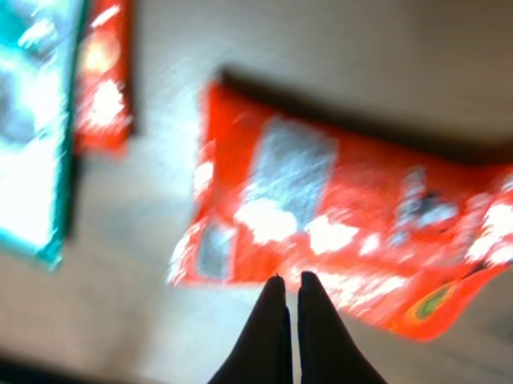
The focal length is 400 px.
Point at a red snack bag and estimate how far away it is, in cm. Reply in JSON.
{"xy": [326, 202], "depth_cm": 17.3}
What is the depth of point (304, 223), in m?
0.177
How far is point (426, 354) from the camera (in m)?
0.251
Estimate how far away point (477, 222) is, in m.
0.171
